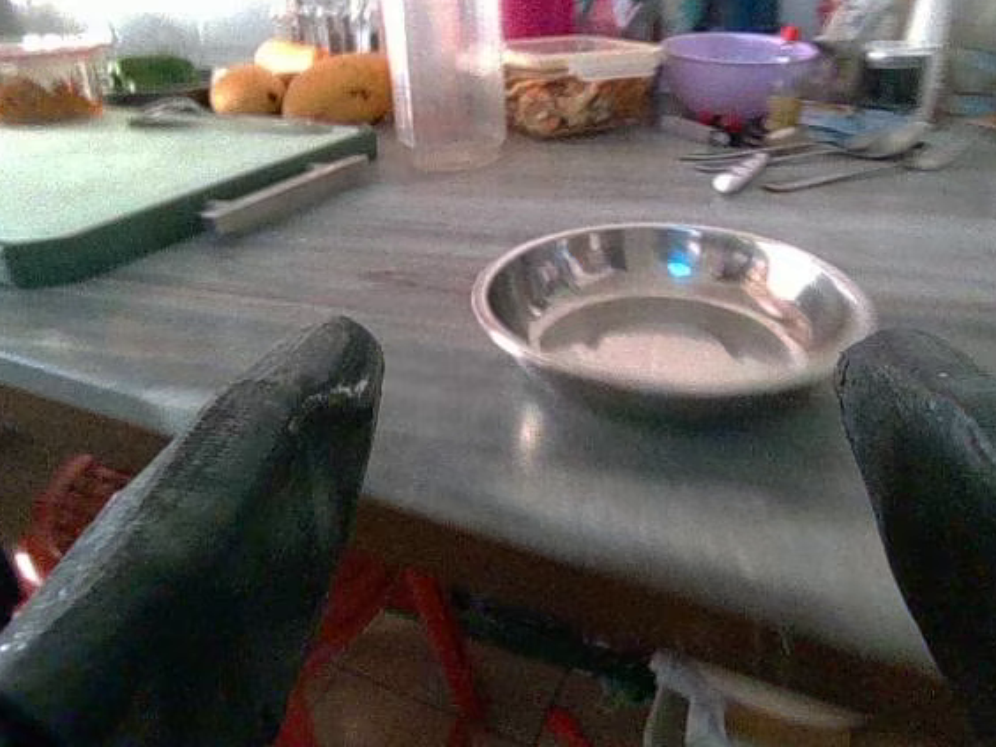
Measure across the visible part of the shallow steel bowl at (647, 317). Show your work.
Actual size ~ 12.7 cm
Endpoints: (477, 317), (873, 317)
Size in pixels = 873 - 477 = 396 px
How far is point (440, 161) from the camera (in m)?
0.481
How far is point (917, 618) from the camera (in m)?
0.081
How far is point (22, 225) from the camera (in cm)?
33.1
